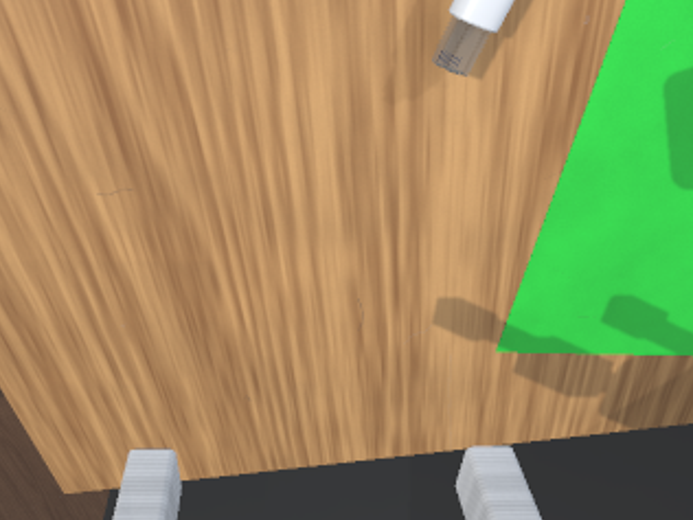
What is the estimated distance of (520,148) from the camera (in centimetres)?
22.7

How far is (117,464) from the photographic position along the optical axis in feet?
0.984

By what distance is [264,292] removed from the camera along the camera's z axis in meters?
0.249

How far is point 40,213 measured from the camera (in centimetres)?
21.3

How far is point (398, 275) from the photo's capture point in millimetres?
253

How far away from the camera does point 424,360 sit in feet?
0.931
